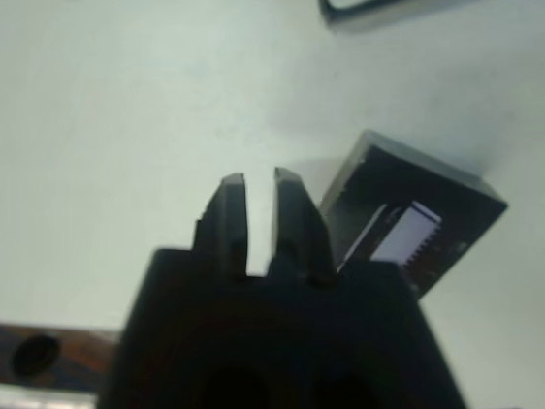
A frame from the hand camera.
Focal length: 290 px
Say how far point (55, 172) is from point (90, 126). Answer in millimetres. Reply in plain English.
The vector from point (55, 172) to point (90, 126) has a length of 50 mm.
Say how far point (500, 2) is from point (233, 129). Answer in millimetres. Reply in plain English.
The vector from point (500, 2) to point (233, 129) has a length of 115 mm.
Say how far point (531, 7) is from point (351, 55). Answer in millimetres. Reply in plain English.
The vector from point (531, 7) to point (351, 55) has a length of 61 mm.
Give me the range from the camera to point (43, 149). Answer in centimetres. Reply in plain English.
Point (43, 149) is at a depth of 18.0 cm.
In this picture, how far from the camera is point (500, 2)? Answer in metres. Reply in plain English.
Point (500, 2) is at a depth of 0.100 m.
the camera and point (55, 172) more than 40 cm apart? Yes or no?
no
